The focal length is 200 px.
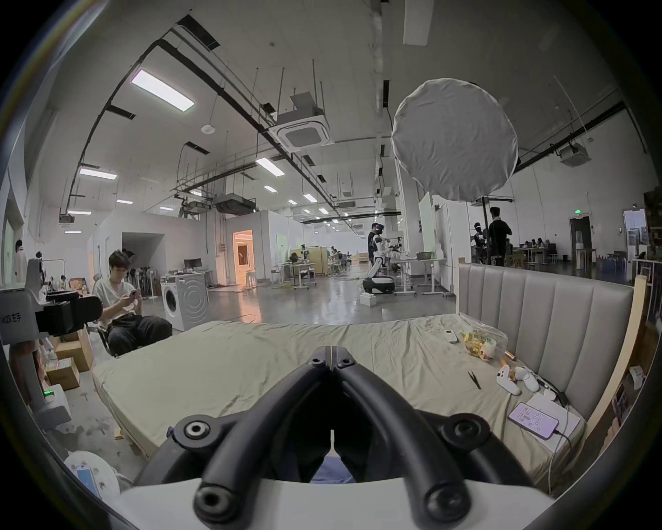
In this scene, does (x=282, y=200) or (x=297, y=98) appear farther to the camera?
(x=282, y=200)

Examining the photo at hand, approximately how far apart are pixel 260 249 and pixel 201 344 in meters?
6.700

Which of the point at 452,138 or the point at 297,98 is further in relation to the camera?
the point at 297,98

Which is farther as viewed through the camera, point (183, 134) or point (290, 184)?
point (290, 184)

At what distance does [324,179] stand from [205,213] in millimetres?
5424

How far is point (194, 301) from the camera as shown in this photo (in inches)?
98.08

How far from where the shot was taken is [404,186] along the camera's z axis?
225.41 inches

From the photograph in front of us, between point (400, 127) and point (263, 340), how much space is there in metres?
1.591

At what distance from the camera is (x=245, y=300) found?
4.802 metres

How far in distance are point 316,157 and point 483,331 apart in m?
8.146

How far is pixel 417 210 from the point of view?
5628mm

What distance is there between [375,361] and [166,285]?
313.9 centimetres

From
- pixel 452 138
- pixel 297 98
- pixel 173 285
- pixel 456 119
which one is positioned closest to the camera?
pixel 456 119

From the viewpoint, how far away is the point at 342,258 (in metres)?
7.286

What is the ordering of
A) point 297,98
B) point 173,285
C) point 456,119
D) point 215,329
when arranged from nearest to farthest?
point 456,119, point 215,329, point 173,285, point 297,98

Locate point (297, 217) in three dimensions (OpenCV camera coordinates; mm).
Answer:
(-1421, -1998, 8049)

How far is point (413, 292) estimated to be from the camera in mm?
3914

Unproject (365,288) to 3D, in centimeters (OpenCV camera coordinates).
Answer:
(75.1, 52.6, 426.4)

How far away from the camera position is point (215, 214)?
697.3cm

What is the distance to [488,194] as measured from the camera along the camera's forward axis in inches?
38.01

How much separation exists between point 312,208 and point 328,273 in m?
2.837

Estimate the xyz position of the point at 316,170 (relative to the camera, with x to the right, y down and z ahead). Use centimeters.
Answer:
(-66.8, -410.3, 789.9)

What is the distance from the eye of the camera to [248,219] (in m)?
7.391
